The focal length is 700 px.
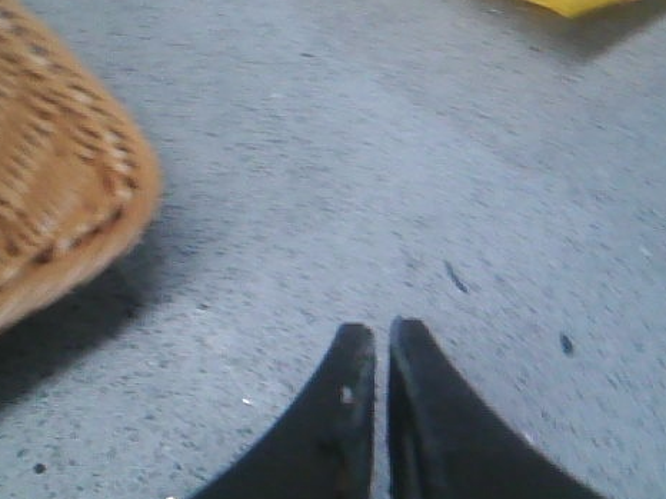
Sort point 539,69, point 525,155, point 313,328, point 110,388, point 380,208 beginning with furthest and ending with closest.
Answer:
point 539,69, point 525,155, point 380,208, point 313,328, point 110,388

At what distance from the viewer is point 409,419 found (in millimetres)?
86

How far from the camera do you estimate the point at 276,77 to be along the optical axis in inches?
13.07

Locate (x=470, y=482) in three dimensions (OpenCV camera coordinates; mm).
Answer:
(13, 22, 67)

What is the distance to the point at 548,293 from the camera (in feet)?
0.91

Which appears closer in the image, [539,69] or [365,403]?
[365,403]

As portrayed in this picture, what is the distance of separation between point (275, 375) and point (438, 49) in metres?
0.20

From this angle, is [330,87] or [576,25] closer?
[330,87]

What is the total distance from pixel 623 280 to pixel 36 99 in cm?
22.8

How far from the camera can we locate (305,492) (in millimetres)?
65

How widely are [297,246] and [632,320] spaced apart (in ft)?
0.44

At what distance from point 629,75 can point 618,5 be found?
2.50 inches

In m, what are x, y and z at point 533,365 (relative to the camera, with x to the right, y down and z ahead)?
(0.074, 0.042, 0.257)

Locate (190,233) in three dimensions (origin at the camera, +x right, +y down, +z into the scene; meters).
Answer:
(-0.054, -0.006, 0.274)

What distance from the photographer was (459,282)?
27.6cm

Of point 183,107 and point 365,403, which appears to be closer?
point 365,403

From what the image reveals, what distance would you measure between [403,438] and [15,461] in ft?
0.56

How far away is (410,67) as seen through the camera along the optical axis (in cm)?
34.8

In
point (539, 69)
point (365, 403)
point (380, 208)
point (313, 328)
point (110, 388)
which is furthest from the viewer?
point (539, 69)

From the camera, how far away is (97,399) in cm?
23.4

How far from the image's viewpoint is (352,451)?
7.5 cm

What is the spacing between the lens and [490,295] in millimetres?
273

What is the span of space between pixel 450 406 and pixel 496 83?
0.957 feet
